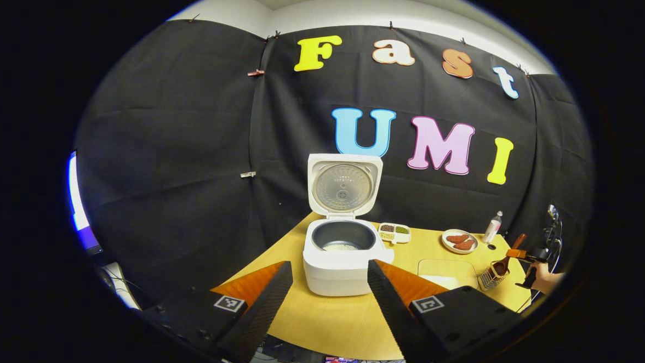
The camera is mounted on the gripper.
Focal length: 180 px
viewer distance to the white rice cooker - 0.387 m
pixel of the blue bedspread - no blue bedspread visible
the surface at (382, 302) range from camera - 0.086 m
